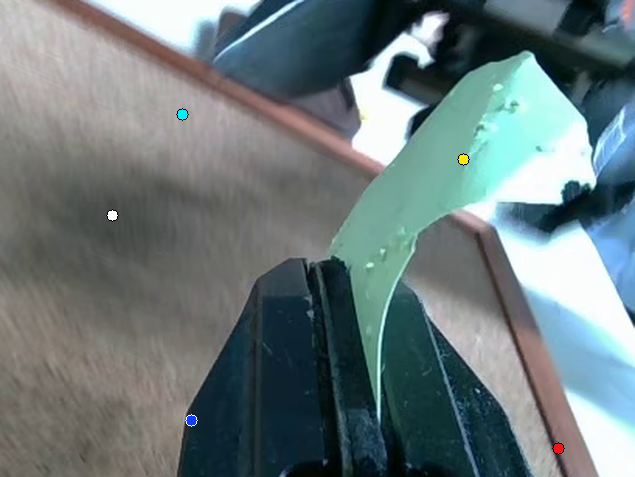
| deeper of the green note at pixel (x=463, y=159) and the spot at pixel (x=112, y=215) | The spot at pixel (x=112, y=215). |
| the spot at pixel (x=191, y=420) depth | 65 mm. |
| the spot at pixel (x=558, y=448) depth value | 231 mm. |
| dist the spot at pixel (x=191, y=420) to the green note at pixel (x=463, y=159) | 45 mm. |
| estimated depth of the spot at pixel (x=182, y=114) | 247 mm. |
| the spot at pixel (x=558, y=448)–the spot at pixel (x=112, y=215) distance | 179 mm. |
